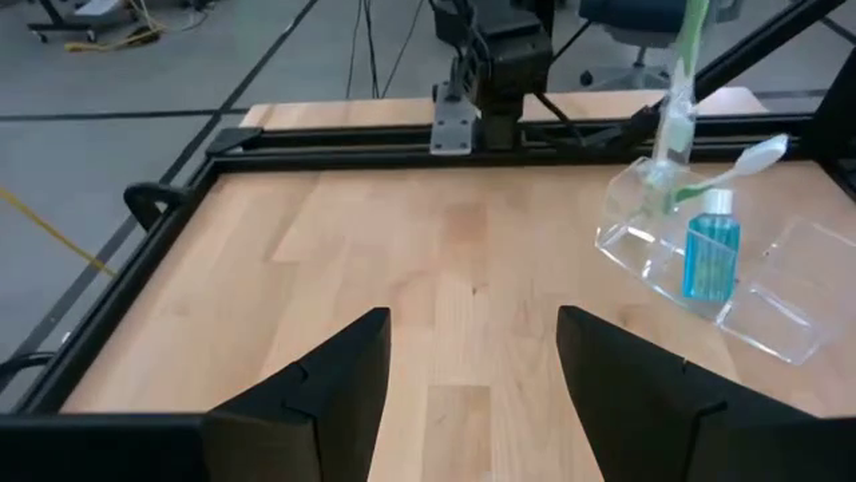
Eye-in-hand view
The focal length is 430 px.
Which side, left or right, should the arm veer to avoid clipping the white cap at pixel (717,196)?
left
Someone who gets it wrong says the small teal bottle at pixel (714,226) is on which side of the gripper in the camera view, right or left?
left
